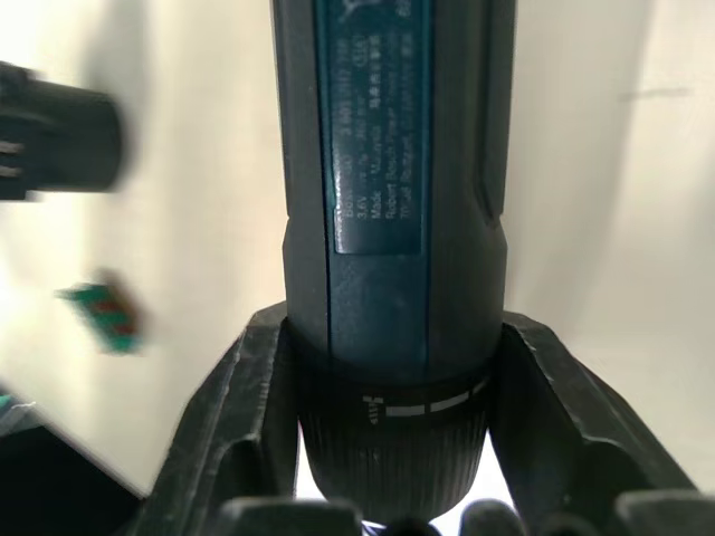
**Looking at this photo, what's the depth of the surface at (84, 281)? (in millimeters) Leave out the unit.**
254

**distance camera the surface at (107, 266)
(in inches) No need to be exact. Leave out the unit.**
9

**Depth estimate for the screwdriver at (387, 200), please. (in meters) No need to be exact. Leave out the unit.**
0.06

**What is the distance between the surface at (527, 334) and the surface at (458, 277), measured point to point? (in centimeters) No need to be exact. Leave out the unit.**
2

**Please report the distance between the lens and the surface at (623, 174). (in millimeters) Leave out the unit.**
89

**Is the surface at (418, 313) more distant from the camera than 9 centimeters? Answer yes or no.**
No

